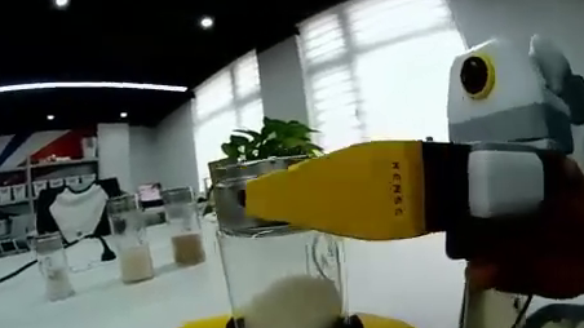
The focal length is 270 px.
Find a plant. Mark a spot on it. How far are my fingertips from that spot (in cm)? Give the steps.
Where the fingertips would meet: pixel (291, 301), depth: about 12.4 cm
Plant: pixel (281, 138), depth: about 96.2 cm
Ahead = object depth - fingertip depth = 96.2 - 12.4 = 83.8 cm
Right of the fingertips: about -5.4 cm
Down from the fingertips: about -26.2 cm
Straight-line distance = sqrt(ahead^2 + right^2 + down^2) = sqrt(83.8^2 + (-5.4)^2 + (-26.2)^2) = 88.0 cm
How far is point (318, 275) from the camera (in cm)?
9.3
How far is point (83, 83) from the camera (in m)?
2.525
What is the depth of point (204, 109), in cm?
394.8
